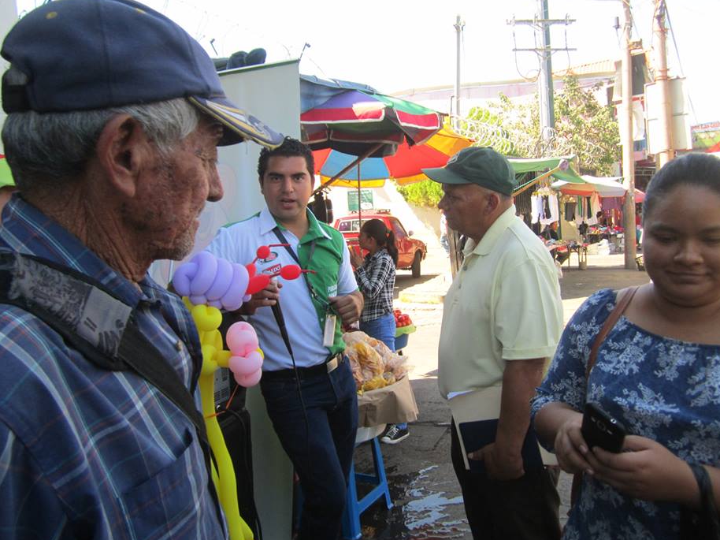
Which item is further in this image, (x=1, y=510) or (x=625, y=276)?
(x=625, y=276)

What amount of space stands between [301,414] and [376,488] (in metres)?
1.56

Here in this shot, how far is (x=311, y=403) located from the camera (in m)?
2.67

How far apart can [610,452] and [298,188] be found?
6.43 feet

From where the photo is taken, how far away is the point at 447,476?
177 inches

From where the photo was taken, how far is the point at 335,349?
9.04ft

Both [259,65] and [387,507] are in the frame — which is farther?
[387,507]

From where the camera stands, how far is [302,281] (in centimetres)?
276

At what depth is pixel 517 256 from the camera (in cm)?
240

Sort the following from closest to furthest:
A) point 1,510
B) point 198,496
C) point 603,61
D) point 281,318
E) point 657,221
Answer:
point 1,510 → point 198,496 → point 657,221 → point 281,318 → point 603,61

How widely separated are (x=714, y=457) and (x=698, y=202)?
2.11ft

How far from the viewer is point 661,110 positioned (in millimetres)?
13153

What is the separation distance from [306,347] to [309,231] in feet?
2.01

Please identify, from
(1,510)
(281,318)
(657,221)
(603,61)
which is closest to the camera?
(1,510)

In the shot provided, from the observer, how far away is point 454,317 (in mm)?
2561

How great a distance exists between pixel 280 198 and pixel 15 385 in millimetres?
2192

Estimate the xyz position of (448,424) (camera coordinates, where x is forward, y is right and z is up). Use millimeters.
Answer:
(5460, 843, -1468)

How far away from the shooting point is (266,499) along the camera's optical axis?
3039 millimetres

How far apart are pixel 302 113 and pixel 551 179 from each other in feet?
49.8

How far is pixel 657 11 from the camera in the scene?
48.2 feet

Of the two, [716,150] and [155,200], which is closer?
[155,200]

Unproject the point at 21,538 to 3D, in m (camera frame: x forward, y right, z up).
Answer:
(0.75, -0.44, -0.35)

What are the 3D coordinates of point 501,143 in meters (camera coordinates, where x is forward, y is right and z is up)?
(10.18, 2.52, 2.26)
